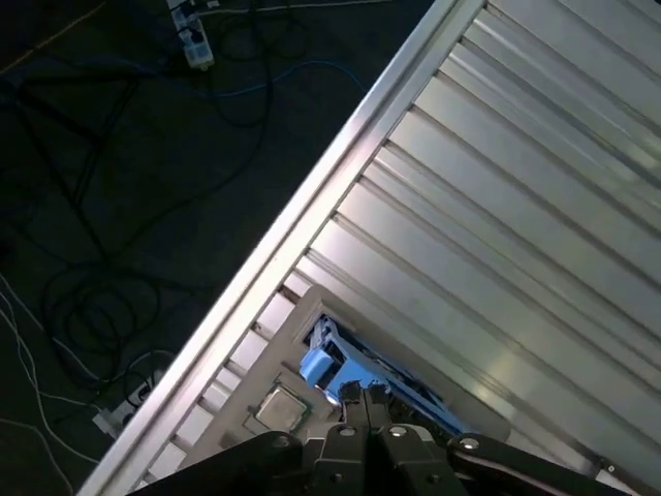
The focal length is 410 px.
Using the camera axes x right, y down, z forward, what are the x, y, z coordinates of the square silver processor chip in cm? (-4.0, 13.0, 33.3)
Compute the position of the white power strip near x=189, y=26 relative to the camera in cm. Axis convention: x right, y down, z forward. (-38.8, -62.5, 111.6)
